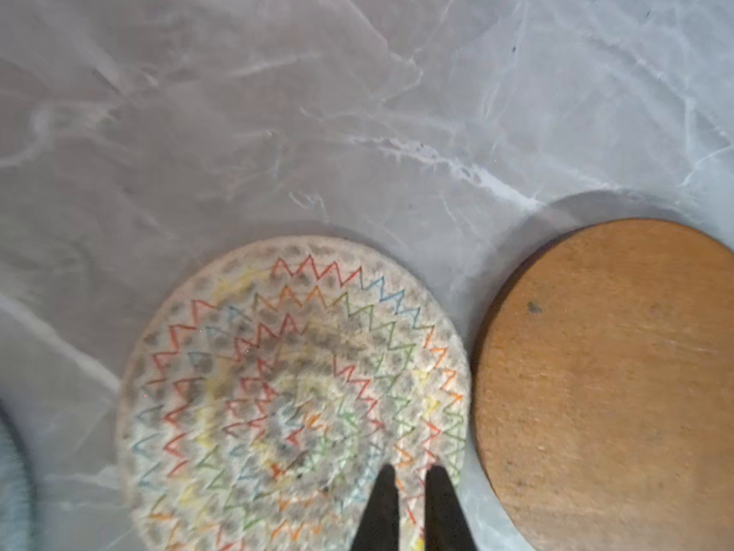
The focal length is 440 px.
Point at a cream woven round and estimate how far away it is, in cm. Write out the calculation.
Position in the image: (296, 376)
Edges: (134, 521), (449, 323)
Apparent span = sqrt((449 - 134)^2 + (521 - 323)^2) = 372 px
Actual span: about 10.5 cm
Distance from the camera = focal length * actual span / apparent span = 440 * 10.5 / 372 = 12.4 cm
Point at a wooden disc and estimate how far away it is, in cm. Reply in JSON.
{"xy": [638, 392], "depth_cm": 13.7}
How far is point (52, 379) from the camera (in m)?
0.131
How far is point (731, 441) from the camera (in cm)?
14.0
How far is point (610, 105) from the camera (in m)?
0.154
